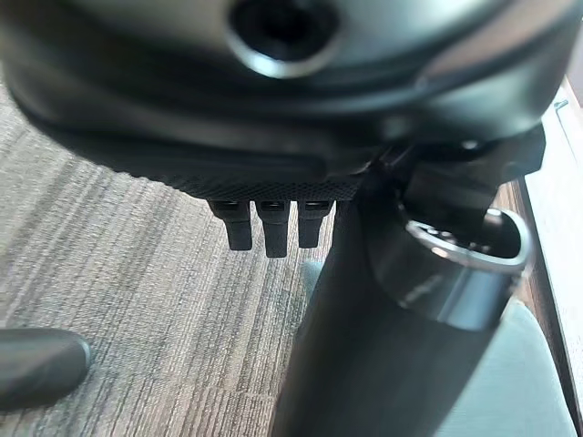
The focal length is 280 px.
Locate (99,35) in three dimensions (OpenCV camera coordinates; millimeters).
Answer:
(-34, -32, 45)

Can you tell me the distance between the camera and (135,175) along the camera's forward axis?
0.069m

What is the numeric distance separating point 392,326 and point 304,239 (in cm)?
7.0

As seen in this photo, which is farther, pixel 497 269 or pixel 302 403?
pixel 302 403

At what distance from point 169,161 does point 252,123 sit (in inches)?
0.87

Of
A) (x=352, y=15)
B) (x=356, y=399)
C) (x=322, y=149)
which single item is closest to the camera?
(x=352, y=15)

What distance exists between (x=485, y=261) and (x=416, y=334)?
2.5 cm

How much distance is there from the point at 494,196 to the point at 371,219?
30mm

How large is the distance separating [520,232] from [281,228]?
0.311ft

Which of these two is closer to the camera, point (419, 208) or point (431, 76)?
point (431, 76)

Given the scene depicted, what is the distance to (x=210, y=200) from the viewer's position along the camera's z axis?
0.100 meters

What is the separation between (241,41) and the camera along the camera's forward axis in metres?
0.047

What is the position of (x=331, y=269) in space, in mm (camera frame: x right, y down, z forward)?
(8, 12, 85)

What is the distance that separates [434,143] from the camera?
63mm

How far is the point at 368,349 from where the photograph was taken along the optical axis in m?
0.079

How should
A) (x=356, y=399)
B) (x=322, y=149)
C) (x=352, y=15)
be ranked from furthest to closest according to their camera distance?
(x=356, y=399) > (x=322, y=149) > (x=352, y=15)

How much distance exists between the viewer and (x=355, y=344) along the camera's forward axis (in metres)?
0.081

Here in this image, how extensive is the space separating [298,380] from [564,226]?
847 millimetres

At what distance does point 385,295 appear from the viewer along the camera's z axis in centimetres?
7.3

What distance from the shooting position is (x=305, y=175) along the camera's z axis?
69 mm

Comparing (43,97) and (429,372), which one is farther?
(429,372)

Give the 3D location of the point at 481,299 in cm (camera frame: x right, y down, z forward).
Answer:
(4.1, 1.6, 6.3)

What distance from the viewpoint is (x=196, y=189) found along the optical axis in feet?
0.265
